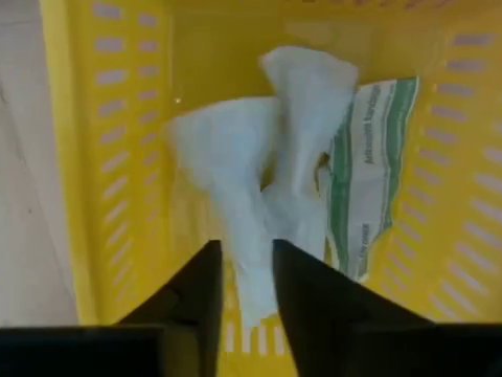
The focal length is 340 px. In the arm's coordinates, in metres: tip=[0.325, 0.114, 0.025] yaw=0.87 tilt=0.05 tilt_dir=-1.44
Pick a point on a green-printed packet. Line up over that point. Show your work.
Green-printed packet: pixel (366, 173)
Spot straight below the gripper: (243, 249)
Error right in the picture ≈ 0.042 m
Error up in the picture ≈ 0.022 m
Picture right, in the arm's axes = (cos(yaw), sin(yaw)) = (cos(0.87), sin(0.87)) = (0.645, 0.764)
Picture up, in the arm's axes = (-sin(yaw), cos(yaw)) = (-0.764, 0.645)
Move = error right × picture right + error up × picture up = 0.042 × (0.645, 0.764) + 0.022 × (-0.764, 0.645) = (0.010, 0.046) m
New position = tip + move = (0.325, 0.114) + (0.010, 0.046) = (0.335, 0.160) m
Distance to move = √(0.010² + 0.046²) = 0.047 m
Lined up before the move (within 0.02 m)? 0.047 ≥ 0.02, so no
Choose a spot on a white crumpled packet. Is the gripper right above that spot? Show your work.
White crumpled packet: pixel (236, 169)
Spot straight below the gripper: (243, 249)
Error right in the picture ≈ -0.003 m
Error up in the picture ≈ 0.026 m
Picture right, in the arm's axes = (cos(yaw), sin(yaw)) = (cos(0.87), sin(0.87)) = (0.645, 0.764)
Picture up, in the arm's axes = (-sin(yaw), cos(yaw)) = (-0.764, 0.645)
Move = error right × picture right + error up × picture up = -0.003 × (0.645, 0.764) + 0.026 × (-0.764, 0.645) = (-0.022, 0.014) m
New position = tip + move = (0.325, 0.114) + (-0.022, 0.014) = (0.303, 0.128) m
Distance to move = √((-0.022)² + 0.014²) = 0.026 m
Lined up (within 0.02 m)? 0.026 ≥ 0.02, so no
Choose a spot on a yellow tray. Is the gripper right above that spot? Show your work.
Yellow tray: pixel (75, 157)
Spot straight below the gripper: (243, 249)
Error right in the picture ≈ -0.037 m
Error up in the picture ≈ 0.039 m
Picture right, in the arm's axes = (cos(yaw), sin(yaw)) = (cos(0.87), sin(0.87)) = (0.645, 0.764)
Picture up, in the arm's axes = (-sin(yaw), cos(yaw)) = (-0.764, 0.645)
Move = error right × picture right + error up × picture up = -0.037 × (0.645, 0.764) + 0.039 × (-0.764, 0.645) = (-0.054, -0.003) m
New position = tip + move = (0.325, 0.114) + (-0.054, -0.003) = (0.271, 0.111) m
Distance to move = √((-0.054)² + (-0.003)²) = 0.054 m
Lined up (within 0.02 m)? 0.054 ≥ 0.02, so no
